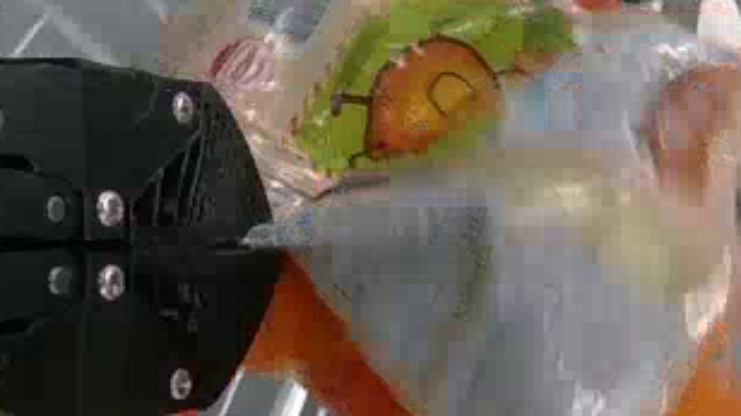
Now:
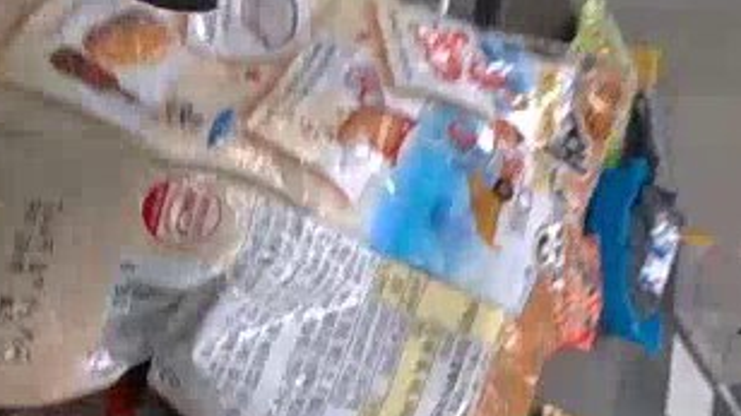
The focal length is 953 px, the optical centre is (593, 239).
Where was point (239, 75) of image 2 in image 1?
out of view
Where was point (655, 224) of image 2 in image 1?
out of view
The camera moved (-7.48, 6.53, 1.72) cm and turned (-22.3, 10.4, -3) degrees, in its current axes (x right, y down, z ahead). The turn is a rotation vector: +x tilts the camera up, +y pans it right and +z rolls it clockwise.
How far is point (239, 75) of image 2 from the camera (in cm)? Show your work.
In image 1: out of view, so can't triangulate
Depth by eye ≈ 22.2 cm
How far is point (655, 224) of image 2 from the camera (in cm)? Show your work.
In image 1: out of view, so can't triangulate
Depth by eye ≈ 160.2 cm
